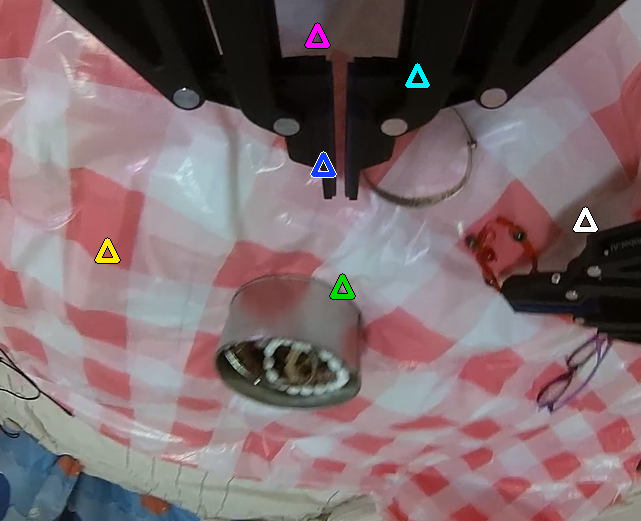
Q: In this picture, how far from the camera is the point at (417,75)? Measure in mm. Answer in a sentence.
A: The distance from the camera to the point at (417,75) is 58mm.
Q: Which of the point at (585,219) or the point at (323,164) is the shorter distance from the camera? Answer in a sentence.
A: Out of the point at (585,219) and the point at (323,164), closest to the camera is the point at (323,164).
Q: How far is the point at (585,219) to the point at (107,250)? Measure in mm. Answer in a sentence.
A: The distance from the point at (585,219) to the point at (107,250) is 299mm.
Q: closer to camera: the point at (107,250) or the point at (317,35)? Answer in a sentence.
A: Between the point at (107,250) and the point at (317,35), the lens is nearest to the point at (317,35).
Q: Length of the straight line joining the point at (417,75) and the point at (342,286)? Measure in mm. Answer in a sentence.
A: From the point at (417,75) to the point at (342,286) it is 158mm.
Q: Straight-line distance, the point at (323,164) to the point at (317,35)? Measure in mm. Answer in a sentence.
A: The point at (323,164) and the point at (317,35) are 64mm apart.
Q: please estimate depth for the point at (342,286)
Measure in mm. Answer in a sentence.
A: Along the camera's viewing axis, the point at (342,286) is 205mm out.
